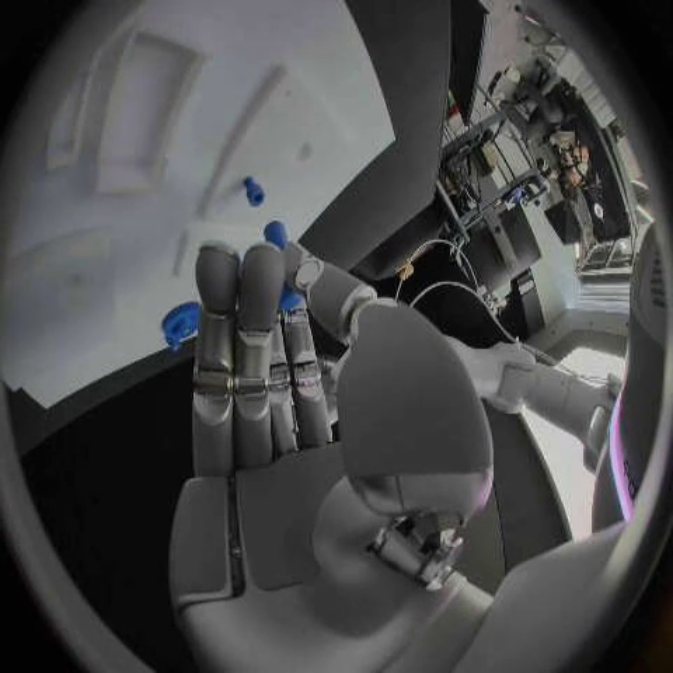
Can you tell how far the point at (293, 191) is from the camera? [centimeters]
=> 16.7
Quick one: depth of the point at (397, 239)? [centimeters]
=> 118.3
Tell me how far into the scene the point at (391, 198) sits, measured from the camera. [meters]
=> 0.322
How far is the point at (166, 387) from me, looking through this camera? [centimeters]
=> 49.4
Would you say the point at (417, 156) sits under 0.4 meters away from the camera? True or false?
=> True.
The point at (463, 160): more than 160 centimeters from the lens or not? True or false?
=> False.
